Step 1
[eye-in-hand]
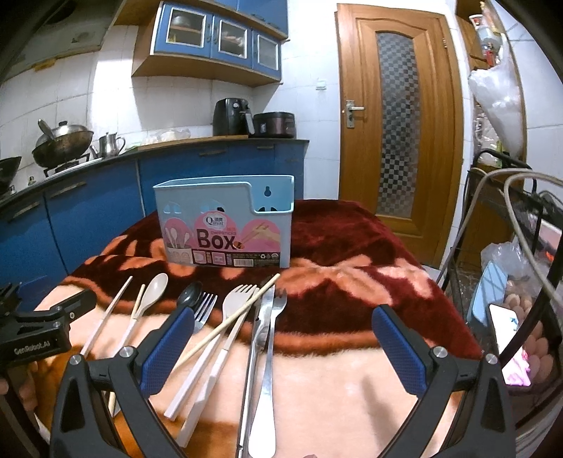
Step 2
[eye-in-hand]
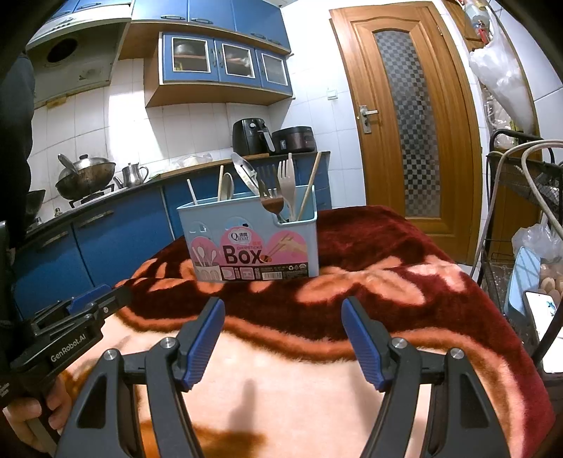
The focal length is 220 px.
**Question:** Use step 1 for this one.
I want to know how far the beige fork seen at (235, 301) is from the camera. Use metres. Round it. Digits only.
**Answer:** 0.21

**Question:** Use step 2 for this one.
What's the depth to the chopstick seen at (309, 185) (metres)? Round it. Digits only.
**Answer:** 0.28

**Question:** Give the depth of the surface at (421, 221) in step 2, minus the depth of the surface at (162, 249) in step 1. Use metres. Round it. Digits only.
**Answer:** 0.84

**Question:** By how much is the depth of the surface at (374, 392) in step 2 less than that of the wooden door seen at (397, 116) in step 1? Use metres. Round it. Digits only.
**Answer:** 0.90

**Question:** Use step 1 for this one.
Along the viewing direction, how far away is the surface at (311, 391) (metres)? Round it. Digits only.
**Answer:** 0.12

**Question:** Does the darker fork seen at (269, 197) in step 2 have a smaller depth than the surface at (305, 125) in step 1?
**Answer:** Yep

